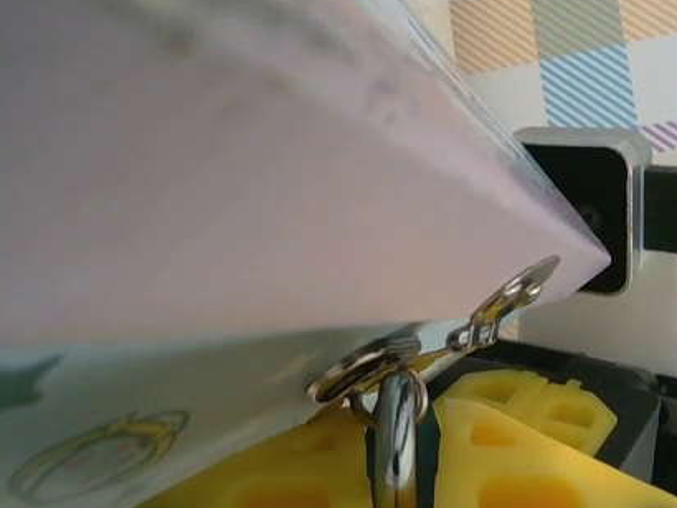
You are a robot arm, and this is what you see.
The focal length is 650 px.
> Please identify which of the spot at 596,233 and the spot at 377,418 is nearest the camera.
spot at 377,418
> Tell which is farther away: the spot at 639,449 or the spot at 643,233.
spot at 643,233
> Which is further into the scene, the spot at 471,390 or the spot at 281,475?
spot at 471,390
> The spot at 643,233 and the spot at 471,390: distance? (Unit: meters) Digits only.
0.063
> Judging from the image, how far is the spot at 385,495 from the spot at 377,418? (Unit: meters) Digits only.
0.009
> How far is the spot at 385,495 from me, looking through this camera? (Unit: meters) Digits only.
0.074
